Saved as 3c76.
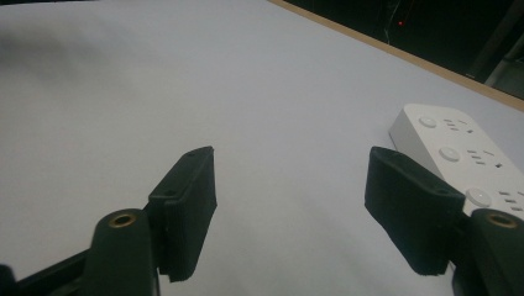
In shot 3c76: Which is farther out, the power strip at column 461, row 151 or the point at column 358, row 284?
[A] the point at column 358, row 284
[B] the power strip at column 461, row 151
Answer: [B] the power strip at column 461, row 151
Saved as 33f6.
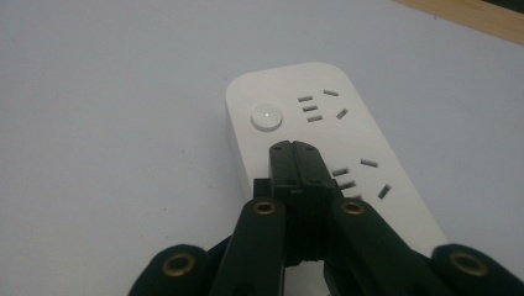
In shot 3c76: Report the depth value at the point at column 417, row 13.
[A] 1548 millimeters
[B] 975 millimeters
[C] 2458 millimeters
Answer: [A] 1548 millimeters
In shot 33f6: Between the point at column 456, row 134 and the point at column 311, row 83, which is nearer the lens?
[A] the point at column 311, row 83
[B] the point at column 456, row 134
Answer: [A] the point at column 311, row 83
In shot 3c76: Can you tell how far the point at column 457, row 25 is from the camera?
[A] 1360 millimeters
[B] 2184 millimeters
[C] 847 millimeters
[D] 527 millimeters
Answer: [A] 1360 millimeters
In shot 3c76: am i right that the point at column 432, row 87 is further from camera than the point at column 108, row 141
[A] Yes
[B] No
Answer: [A] Yes
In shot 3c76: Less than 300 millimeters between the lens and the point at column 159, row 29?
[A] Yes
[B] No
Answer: [B] No
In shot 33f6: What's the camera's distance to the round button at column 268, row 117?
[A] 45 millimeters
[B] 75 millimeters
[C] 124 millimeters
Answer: [C] 124 millimeters
